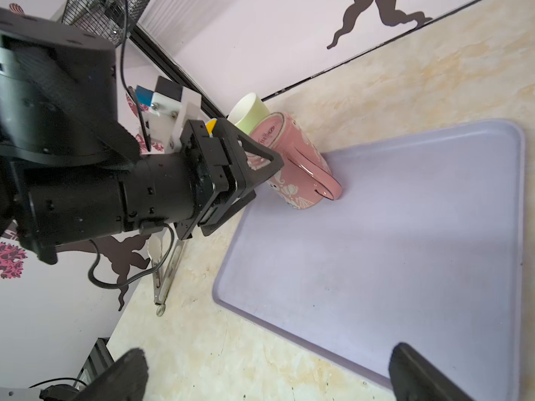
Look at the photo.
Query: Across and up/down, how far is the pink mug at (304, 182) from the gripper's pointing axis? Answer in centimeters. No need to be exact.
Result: 5 centimeters to the right, then 3 centimeters down
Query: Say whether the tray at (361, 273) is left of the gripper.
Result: nope
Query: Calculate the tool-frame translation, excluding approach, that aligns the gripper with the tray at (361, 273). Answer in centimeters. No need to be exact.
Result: 11 centimeters to the right, then 10 centimeters down
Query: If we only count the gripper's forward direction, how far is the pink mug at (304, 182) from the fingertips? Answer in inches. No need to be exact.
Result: 11 inches
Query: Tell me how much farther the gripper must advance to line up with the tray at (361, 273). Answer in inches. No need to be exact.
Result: 7 inches
